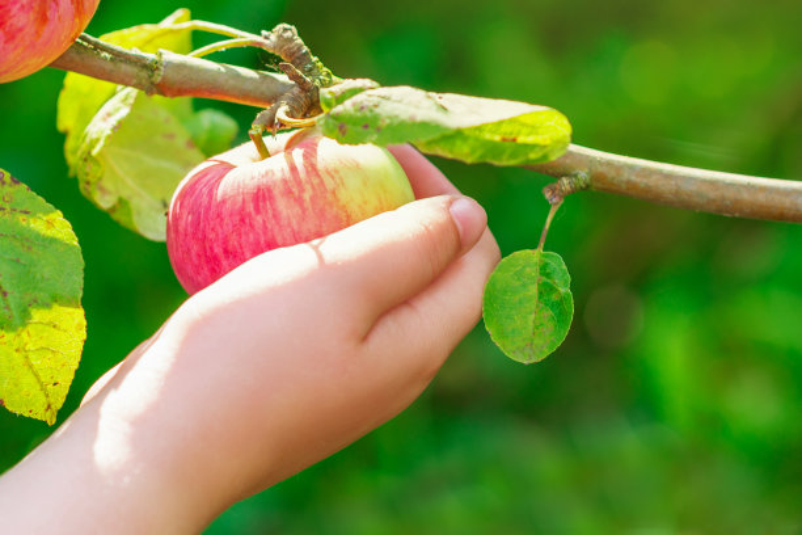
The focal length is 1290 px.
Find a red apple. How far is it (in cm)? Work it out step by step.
Location: (277, 203)
Edge pixels: (167, 240), (397, 164)
Size in pixels = sqrt((397 - 167)^2 + (240 - 164)^2) = 242 px
Actual size: about 6.9 cm
Distance from the camera = focal length * actual size / size in pixels = 1290 * 6.9 / 242 = 36.8 cm
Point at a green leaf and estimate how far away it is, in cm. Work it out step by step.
Location: (450, 126)
Edge pixels: (326, 113), (570, 137)
Size in pixels = sqrt((570 - 326)^2 + (137 - 113)^2) = 245 px
Actual size: about 5.7 cm
Distance from the camera = focal length * actual size / size in pixels = 1290 * 5.7 / 245 = 30.0 cm
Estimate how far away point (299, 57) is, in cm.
36.0
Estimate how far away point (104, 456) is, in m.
0.33
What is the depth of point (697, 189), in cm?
34.9
